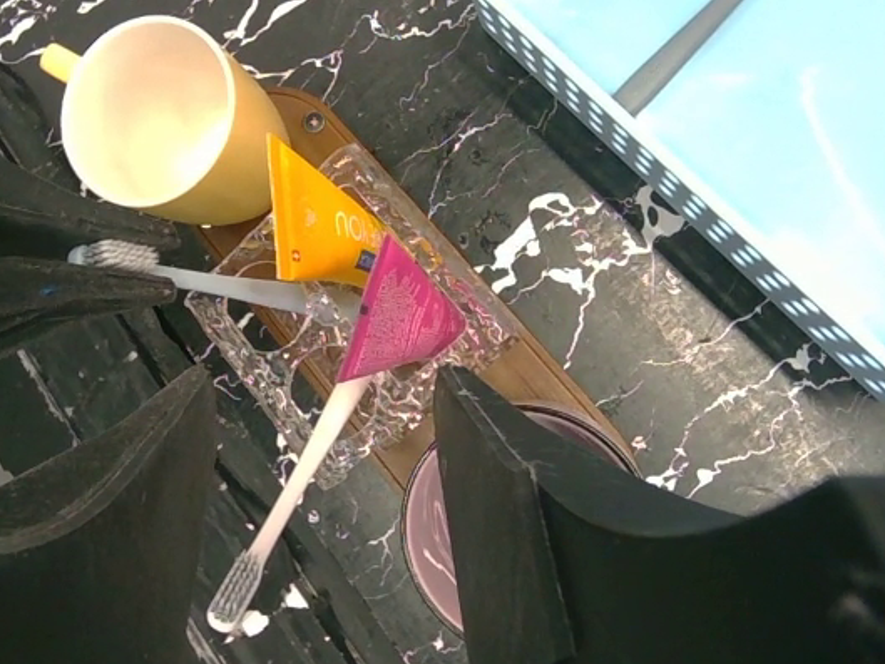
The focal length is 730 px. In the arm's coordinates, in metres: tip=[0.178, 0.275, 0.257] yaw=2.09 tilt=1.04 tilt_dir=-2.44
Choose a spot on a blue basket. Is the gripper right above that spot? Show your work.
Blue basket: pixel (833, 143)
Spot straight below the gripper: (391, 376)
Gap right in the picture ≈ 0.181 m
Gap up in the picture ≈ 0.106 m
Picture right, in the arm's axes = (cos(yaw), sin(yaw)) = (cos(2.09), sin(2.09)) = (-0.496, 0.868)
Picture up, in the arm's axes = (-sin(yaw), cos(yaw)) = (-0.868, -0.496)
Move = gap right × picture right + gap up × picture up = 0.181 × (-0.496, 0.868) + 0.106 × (-0.868, -0.496) = (-0.182, 0.105) m
Target = tip + move = (0.178, 0.275) + (-0.182, 0.105) = (-0.004, 0.380) m
Length of the move = √((-0.182)² + 0.105²) = 0.210 m
Lined up (within 0.02 m)? 0.210 ≥ 0.02, so no
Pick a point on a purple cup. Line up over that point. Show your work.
Purple cup: pixel (425, 520)
Spot straight below the gripper: (391, 376)
Gap right in the picture ≈ 0.002 m
Gap up in the picture ≈ -0.053 m
Picture right, in the arm's axes = (cos(yaw), sin(yaw)) = (cos(2.09), sin(2.09)) = (-0.496, 0.868)
Picture up, in the arm's axes = (-sin(yaw), cos(yaw)) = (-0.868, -0.496)
Move = gap right × picture right + gap up × picture up = 0.002 × (-0.496, 0.868) + (-0.053) × (-0.868, -0.496) = (0.045, 0.028) m
Target = tip + move = (0.178, 0.275) + (0.045, 0.028) = (0.223, 0.303) m
Length of the move = √(0.045² + 0.028²) = 0.053 m
Lined up already (within 0.02 m)? 0.053 ≥ 0.02, so no
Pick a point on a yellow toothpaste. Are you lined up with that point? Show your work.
Yellow toothpaste: pixel (332, 231)
Spot straight below the gripper: (391, 376)
Gap right in the picture ≈ -0.021 m
Gap up in the picture ≈ 0.050 m
Picture right, in the arm's axes = (cos(yaw), sin(yaw)) = (cos(2.09), sin(2.09)) = (-0.496, 0.868)
Picture up, in the arm's axes = (-sin(yaw), cos(yaw)) = (-0.868, -0.496)
Move = gap right × picture right + gap up × picture up = -0.021 × (-0.496, 0.868) + 0.050 × (-0.868, -0.496) = (-0.033, -0.043) m
Target = tip + move = (0.178, 0.275) + (-0.033, -0.043) = (0.145, 0.232) m
Length of the move = √((-0.033)² + (-0.043)²) = 0.054 m
Lined up (within 0.02 m)? 0.054 ≥ 0.02, so no
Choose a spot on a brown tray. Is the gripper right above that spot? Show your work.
Brown tray: pixel (524, 373)
Spot straight below the gripper: (391, 376)
Gap right in the picture ≈ 0.036 m
Gap up in the picture ≈ 0.002 m
Picture right, in the arm's axes = (cos(yaw), sin(yaw)) = (cos(2.09), sin(2.09)) = (-0.496, 0.868)
Picture up, in the arm's axes = (-sin(yaw), cos(yaw)) = (-0.868, -0.496)
Move = gap right × picture right + gap up × picture up = 0.036 × (-0.496, 0.868) + 0.002 × (-0.868, -0.496) = (-0.020, 0.030) m
Target = tip + move = (0.178, 0.275) + (-0.020, 0.030) = (0.158, 0.305) m
Length of the move = √((-0.020)² + 0.030²) = 0.036 m
Lined up (within 0.02 m)? 0.036 ≥ 0.02, so no
